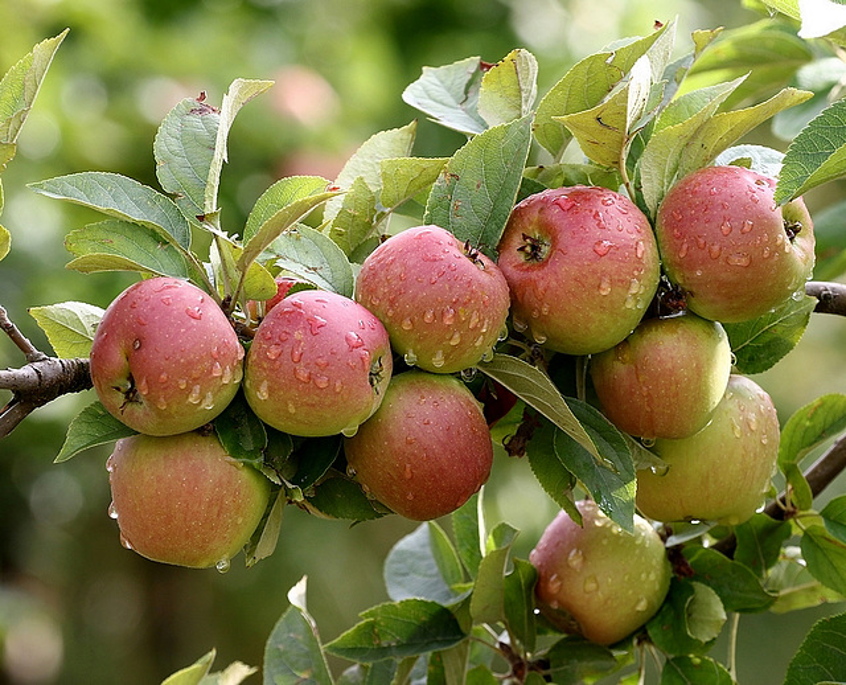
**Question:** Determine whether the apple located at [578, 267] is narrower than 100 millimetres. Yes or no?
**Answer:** yes

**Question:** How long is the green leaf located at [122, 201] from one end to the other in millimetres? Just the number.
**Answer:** 67

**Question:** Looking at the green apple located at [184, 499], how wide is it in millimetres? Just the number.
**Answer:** 64

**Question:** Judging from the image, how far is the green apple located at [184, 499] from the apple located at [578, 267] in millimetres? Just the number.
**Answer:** 188

